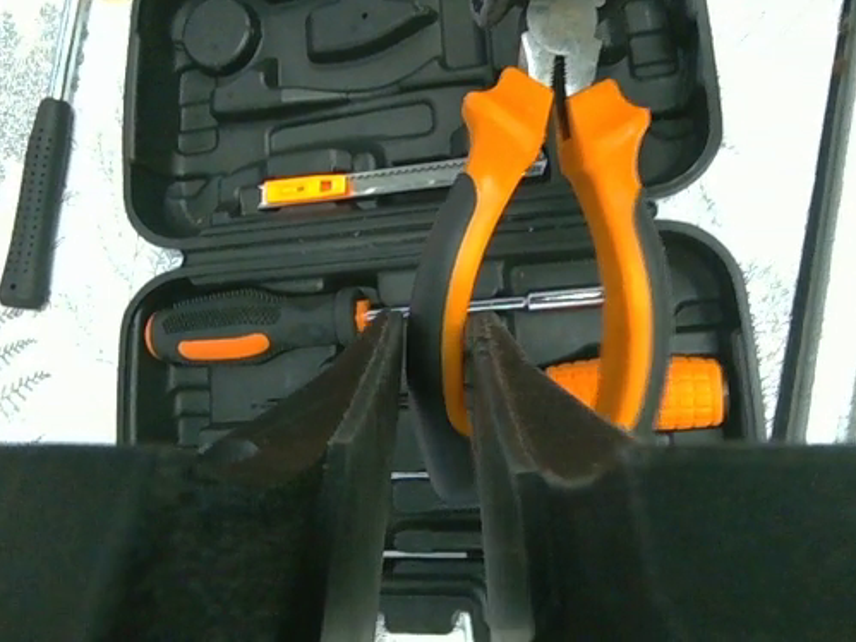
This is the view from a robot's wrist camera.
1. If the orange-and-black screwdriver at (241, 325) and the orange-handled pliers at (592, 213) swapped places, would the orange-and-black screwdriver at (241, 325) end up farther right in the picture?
Yes
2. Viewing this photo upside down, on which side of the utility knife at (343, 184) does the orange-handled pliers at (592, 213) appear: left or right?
Left
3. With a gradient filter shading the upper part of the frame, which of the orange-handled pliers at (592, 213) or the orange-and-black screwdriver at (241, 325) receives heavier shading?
The orange-handled pliers
